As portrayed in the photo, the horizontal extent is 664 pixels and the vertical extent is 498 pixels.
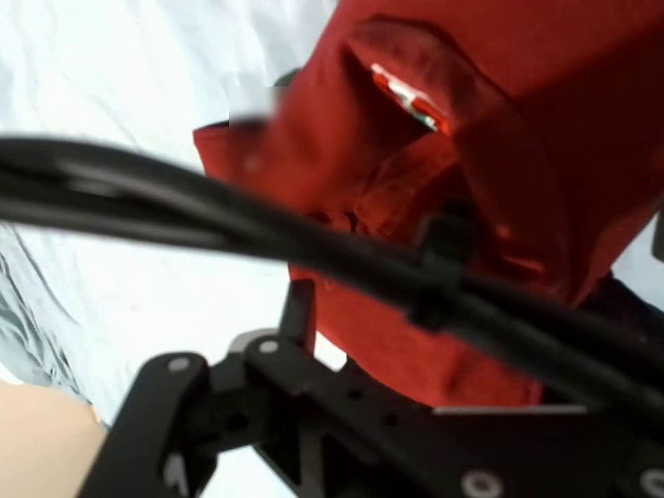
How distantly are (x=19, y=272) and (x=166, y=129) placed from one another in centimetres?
86.4

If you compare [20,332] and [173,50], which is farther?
[20,332]

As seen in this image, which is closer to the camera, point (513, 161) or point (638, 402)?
point (638, 402)

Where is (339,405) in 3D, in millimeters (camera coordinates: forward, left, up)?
(89, -1, -27)

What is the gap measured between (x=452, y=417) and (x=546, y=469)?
19 millimetres

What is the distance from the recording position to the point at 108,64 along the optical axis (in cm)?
39.3

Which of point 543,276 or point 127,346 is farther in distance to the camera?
point 127,346

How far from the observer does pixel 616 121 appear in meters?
0.137

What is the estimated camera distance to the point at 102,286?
27.45 inches

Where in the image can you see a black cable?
[225, 218]

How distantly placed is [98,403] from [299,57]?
1.136 metres

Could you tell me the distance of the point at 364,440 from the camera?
3.20 inches

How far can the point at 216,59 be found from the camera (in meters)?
0.307

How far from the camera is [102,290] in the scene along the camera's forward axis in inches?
27.90

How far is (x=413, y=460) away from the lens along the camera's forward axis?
7.3cm

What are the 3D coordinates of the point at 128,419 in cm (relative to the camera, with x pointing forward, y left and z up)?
(9.4, 3.6, -3.1)

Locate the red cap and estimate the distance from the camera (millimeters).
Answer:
(516, 166), 138 millimeters

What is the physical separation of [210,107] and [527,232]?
9.85 inches

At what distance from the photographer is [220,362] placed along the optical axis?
0.121 meters
